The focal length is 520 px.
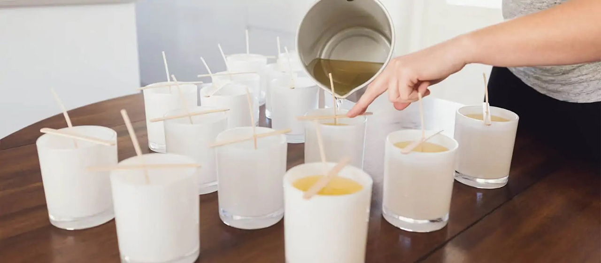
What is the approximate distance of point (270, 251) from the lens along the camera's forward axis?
0.68m

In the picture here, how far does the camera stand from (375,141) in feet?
3.58

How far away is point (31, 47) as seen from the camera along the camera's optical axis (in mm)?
1752

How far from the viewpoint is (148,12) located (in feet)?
10.5

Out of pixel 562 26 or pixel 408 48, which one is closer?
pixel 562 26

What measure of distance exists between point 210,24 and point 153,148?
2076mm

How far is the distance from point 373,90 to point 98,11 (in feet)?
4.52

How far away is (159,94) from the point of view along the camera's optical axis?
100cm

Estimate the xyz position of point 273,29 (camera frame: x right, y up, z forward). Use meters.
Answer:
(-0.15, 0.55, 2.77)

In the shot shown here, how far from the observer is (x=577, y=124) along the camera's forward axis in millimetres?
1152

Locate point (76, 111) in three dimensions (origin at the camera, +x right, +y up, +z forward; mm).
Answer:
(-539, 49, 1240)

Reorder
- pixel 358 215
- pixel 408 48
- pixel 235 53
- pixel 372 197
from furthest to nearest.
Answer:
pixel 235 53 → pixel 408 48 → pixel 372 197 → pixel 358 215

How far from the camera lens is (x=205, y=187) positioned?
0.86 meters

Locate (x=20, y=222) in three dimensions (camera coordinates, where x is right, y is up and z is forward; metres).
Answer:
(-0.40, -0.13, 0.73)

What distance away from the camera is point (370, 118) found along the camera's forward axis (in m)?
1.23

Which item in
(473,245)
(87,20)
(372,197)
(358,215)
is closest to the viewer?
(358,215)

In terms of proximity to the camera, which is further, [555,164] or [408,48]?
[408,48]

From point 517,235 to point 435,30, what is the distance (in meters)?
1.72

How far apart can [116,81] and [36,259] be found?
1470mm

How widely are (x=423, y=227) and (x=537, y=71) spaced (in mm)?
635

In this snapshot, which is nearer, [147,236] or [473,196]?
[147,236]

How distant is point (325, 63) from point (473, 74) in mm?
1273

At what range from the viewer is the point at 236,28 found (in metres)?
2.92
